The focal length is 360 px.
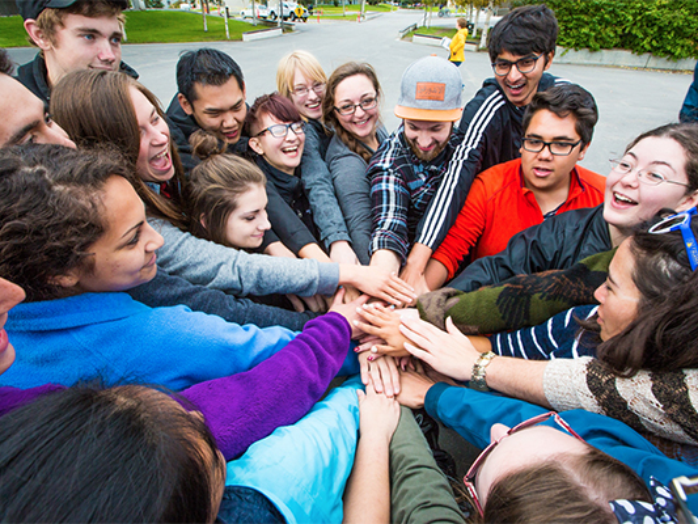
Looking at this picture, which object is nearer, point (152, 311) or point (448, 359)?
point (152, 311)

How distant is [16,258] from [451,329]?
173cm

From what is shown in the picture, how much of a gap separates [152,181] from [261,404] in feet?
4.59

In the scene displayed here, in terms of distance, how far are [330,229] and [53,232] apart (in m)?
1.45

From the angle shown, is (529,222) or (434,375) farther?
(529,222)

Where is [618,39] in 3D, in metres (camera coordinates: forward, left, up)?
(15.02, -11.54, 9.48)

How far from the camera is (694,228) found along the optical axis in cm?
114

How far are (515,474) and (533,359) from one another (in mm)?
851

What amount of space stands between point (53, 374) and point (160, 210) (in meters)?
0.92

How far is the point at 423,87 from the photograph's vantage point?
7.40 ft

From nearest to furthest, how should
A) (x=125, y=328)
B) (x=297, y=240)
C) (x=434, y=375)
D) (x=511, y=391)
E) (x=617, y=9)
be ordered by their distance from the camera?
(x=125, y=328) → (x=511, y=391) → (x=434, y=375) → (x=297, y=240) → (x=617, y=9)

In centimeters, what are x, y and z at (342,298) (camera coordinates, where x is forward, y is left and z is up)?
(217, 4, -22)

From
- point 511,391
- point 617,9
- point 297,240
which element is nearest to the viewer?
point 511,391

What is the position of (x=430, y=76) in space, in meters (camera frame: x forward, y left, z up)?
(2.28, -0.52, 1.18)

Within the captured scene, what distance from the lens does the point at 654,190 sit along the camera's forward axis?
1730 mm

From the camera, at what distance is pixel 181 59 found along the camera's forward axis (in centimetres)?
241

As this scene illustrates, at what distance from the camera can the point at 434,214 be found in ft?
7.62

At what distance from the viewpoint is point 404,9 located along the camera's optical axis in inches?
2456

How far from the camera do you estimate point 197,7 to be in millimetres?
39197

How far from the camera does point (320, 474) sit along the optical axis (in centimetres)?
118

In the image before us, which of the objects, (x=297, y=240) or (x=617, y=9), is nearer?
(x=297, y=240)

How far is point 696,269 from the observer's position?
1.07 meters

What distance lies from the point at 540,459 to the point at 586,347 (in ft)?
2.35
